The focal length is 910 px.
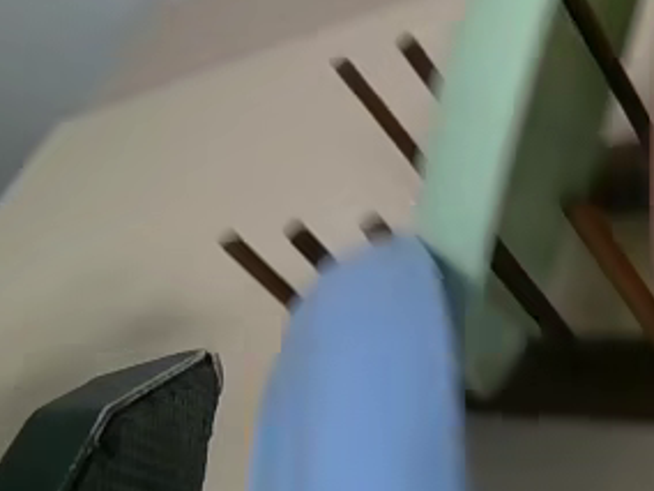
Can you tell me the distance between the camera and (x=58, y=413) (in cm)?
7.9

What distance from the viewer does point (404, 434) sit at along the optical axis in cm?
17.0

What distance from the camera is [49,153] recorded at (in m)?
0.950

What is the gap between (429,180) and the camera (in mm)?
207

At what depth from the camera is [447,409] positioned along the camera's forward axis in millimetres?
170

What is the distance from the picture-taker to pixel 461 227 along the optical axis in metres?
0.198

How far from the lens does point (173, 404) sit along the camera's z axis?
3.56 inches

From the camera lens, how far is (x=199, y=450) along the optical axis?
9.8cm

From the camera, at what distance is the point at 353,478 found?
0.170 meters
